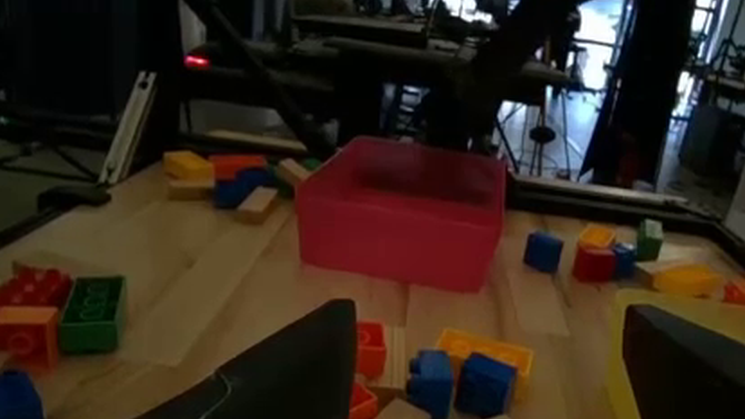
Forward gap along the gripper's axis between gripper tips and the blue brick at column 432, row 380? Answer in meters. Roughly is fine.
Around 0.19 m
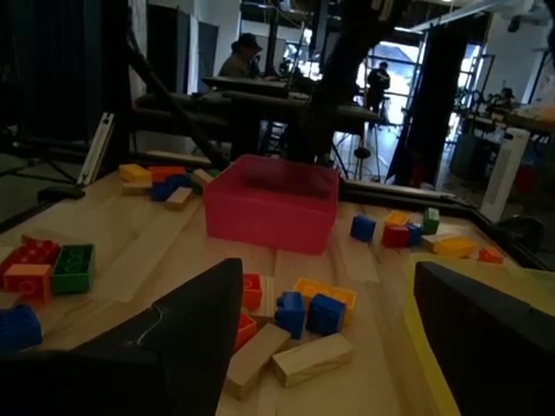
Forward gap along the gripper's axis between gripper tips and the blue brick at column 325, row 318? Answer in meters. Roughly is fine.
Around 0.20 m
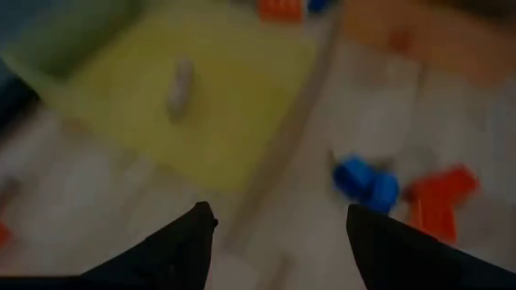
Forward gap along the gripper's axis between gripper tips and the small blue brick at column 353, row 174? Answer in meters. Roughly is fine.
Around 0.17 m
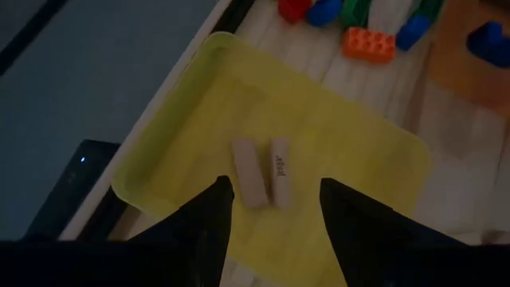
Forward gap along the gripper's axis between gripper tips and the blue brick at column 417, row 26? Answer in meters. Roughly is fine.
Around 0.27 m
